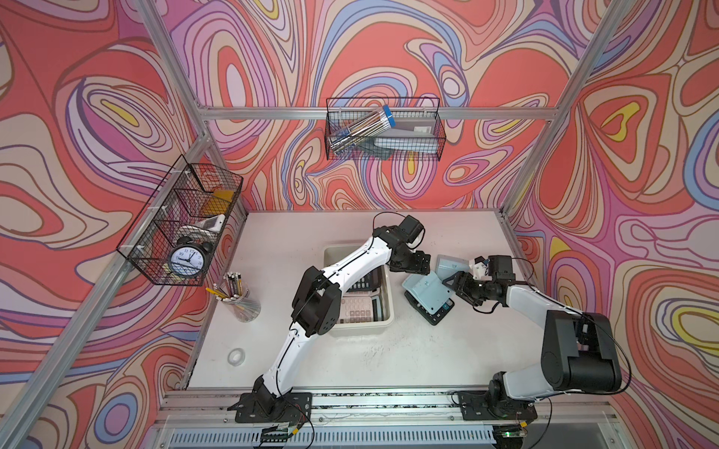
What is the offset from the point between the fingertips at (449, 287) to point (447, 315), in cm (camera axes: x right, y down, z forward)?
-0.9, 9.0, -0.7
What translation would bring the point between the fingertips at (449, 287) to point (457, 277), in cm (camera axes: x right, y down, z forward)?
-0.1, -4.7, -7.8
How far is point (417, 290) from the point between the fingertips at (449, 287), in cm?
11.5
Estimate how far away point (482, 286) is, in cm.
79.7
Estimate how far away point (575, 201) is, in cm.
85.6
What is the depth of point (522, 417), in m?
0.730
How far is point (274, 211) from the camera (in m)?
1.261
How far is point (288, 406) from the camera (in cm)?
74.4
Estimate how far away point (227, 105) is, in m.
0.902
